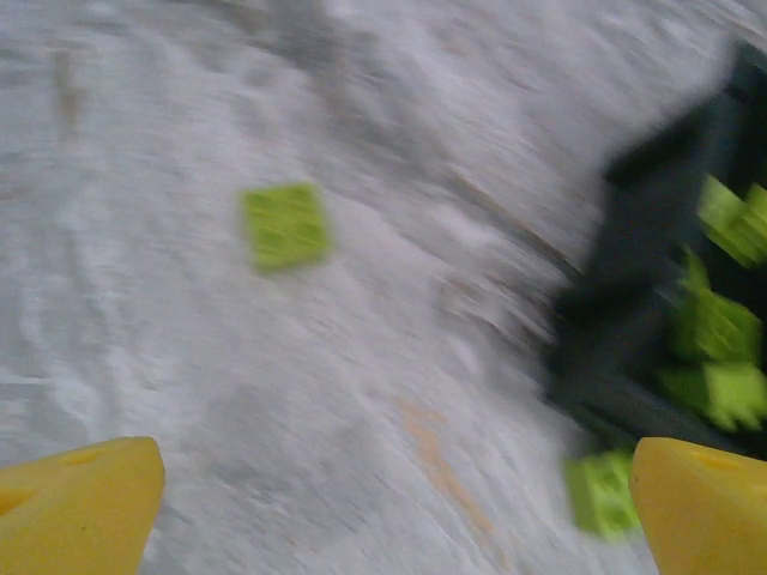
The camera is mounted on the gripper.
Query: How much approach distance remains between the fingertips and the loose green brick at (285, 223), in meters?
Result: About 0.116 m along the axis.
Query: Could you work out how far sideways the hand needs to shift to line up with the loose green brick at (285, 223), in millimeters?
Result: Something like 45 mm left.
